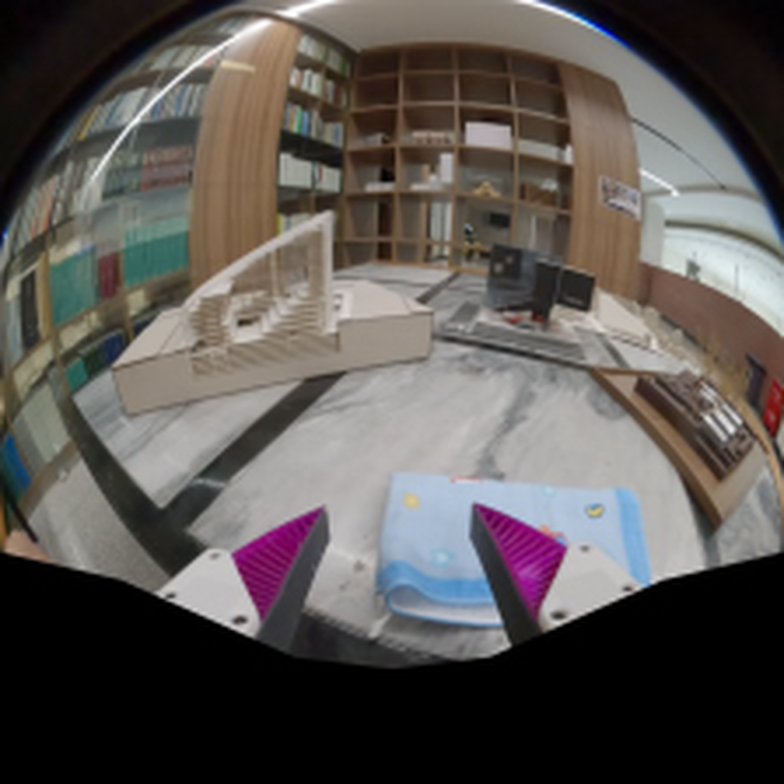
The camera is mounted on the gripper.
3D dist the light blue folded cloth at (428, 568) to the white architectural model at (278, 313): 401 mm
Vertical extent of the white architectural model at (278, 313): 214 mm
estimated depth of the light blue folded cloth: 193 mm
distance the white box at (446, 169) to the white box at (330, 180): 1072 mm
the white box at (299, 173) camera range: 1920 mm
